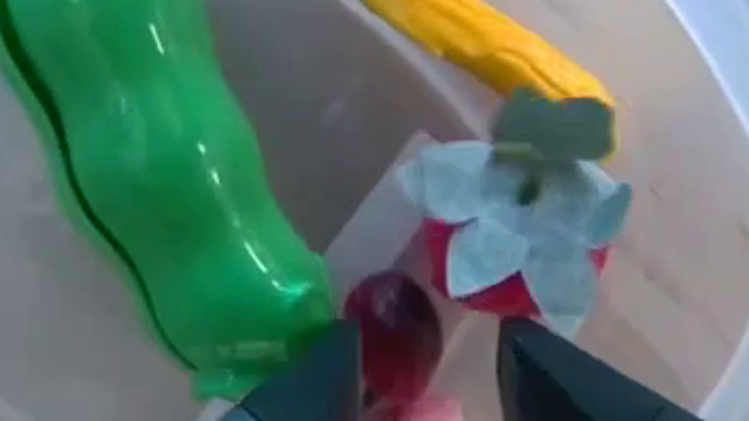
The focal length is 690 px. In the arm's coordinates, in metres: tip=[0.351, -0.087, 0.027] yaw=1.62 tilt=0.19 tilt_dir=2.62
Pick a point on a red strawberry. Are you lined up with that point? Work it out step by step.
Red strawberry: pixel (390, 307)
Going straight down, the gripper lands at: (430, 335)
Error right in the image ≈ -0.007 m
Error up in the image ≈ 0.004 m
Image right, in the arm's axes = (cos(yaw), sin(yaw)) = (cos(1.62), sin(1.62)) = (-0.049, 0.999)
Image up, in the arm's axes = (-sin(yaw), cos(yaw)) = (-0.999, -0.049)
Move = error right × image right + error up × image up = -0.007 × (-0.049, 0.999) + 0.004 × (-0.999, -0.049) = (-0.004, -0.007) m
Goal = tip + move = (0.351, -0.087) + (-0.004, -0.007) = (0.347, -0.094) m
Length of the move = √((-0.004)² + (-0.007)²) = 0.008 m
Lined up (within 0.02 m)? 0.008 < 0.02, so yes
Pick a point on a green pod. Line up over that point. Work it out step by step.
Green pod: pixel (96, 15)
Going straight down, the gripper lands at: (430, 335)
Error right in the image ≈ -0.048 m
Error up in the image ≈ 0.049 m
Image right, in the arm's axes = (cos(yaw), sin(yaw)) = (cos(1.62), sin(1.62)) = (-0.049, 0.999)
Image up, in the arm's axes = (-sin(yaw), cos(yaw)) = (-0.999, -0.049)
Move = error right × image right + error up × image up = -0.048 × (-0.049, 0.999) + 0.049 × (-0.999, -0.049) = (-0.047, -0.050) m
Goal = tip + move = (0.351, -0.087) + (-0.047, -0.050) = (0.304, -0.137) m
Length of the move = √((-0.047)² + (-0.050)²) = 0.069 m
Lined up already (within 0.02 m)? 0.069 ≥ 0.02, so no
